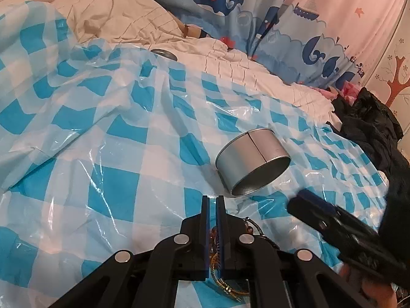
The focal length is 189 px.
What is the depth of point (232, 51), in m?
0.878
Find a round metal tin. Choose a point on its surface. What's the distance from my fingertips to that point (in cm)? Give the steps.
Where the fingertips would meet: at (208, 203), depth ≈ 13.1 cm
Round metal tin: at (252, 166), depth ≈ 21.8 cm
Forward = object depth - fingertip depth = 21.8 - 13.1 = 8.7 cm
Right of the fingertips ≈ 5.1 cm
Down from the fingertips ≈ -2.0 cm
Total distance = √(forward² + right² + down²) = √(8.7² + 5.1² + (-2.0)²) = 10.3 cm
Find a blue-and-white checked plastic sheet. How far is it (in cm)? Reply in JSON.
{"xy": [104, 145], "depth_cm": 20.3}
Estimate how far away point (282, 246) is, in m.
0.232
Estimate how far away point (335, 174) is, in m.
0.444
